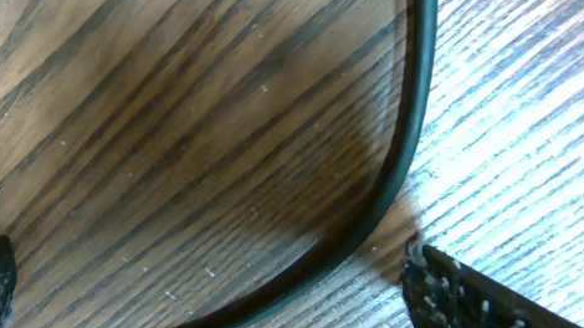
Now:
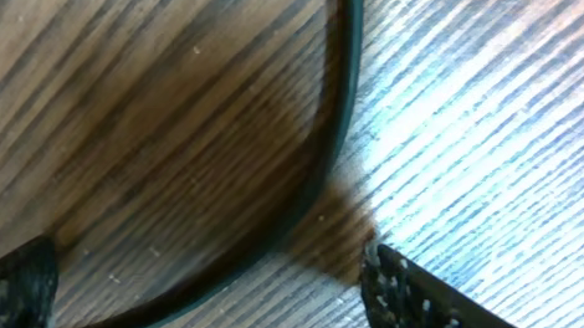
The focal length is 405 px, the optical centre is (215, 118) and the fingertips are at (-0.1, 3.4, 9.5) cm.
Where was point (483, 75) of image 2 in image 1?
[548, 120]
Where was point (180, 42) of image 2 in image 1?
[249, 80]
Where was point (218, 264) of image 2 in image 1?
[271, 286]
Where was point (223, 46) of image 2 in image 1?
[290, 85]
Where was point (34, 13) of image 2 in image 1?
[110, 48]
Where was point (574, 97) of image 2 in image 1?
out of view
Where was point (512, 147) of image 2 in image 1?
[572, 190]
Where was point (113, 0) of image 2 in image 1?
[187, 39]
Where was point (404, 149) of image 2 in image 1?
[461, 188]
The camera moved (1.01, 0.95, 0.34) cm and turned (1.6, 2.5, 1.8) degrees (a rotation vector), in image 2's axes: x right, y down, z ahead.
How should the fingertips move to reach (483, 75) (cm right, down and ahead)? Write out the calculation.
Same point in image 1: (548, 120)
Lens distortion: small
Without the rotation = (548, 120) rotated by (-1.6, -2.5, -1.8) degrees = (520, 121)
Disparity in y = 121 − 75 = 46 px
Pixels from centre = 121 − 118 = 3 px
Depth = (focal length × move down − pixels from centre × move ahead) ÷ disparity = (405 × 0.95 − 3 × 0.34) ÷ 46 = (384.75 − 1.02) ÷ 46 = 383.73 ÷ 46 = 8.3 cm
Right of the camera = (x − centre x) × depth ÷ focal length = (483 − 215) × 8.3 ÷ 405 = 5.5 cm
Down from the camera = (y − centre y) × depth ÷ focal length = (75 − 118) × 8.3 ÷ 405 = -0.9 cm
From the fingertips = (right, down, depth) − fingertips = (5.5, -0.9, 8.3) − (-0.1, 3.4, 9.5) = (5.6, -4.3, -1.2) cm
Would the fingertips close on that exact spot? no
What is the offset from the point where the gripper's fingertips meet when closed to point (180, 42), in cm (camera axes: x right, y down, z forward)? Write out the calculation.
Same point in image 1: (249, 80)
Lens distortion: small
Without the rotation = (249, 80) rotated by (-1.6, -2.5, -1.8) degrees = (230, 91)
Disparity in x = 230 − 180 = 50 px
Pixels from centre = 230 − 215 = 15 px
Depth = (focal length × move right − pixels from centre × move ahead) ÷ disparity = (405 × 1.01 − 15 × 0.34) ÷ 50 = (409.05 − 5.1) ÷ 50 = 403.95 ÷ 50 = 8.1 cm
Right of the camera = (x − centre x) × depth ÷ focal length = (180 − 215) × 8.1 ÷ 405 = -0.7 cm
Down from the camera = (y − centre y) × depth ÷ focal length = (42 − 118) × 8.1 ÷ 405 = -1.5 cm
From the fingertips = (right, down, depth) − fingertips = (-0.7, -1.5, 8.1) − (-0.1, 3.4, 9.5) = (-0.6, -4.9, -1.4) cm
Would the fingertips close on that exact spot? no
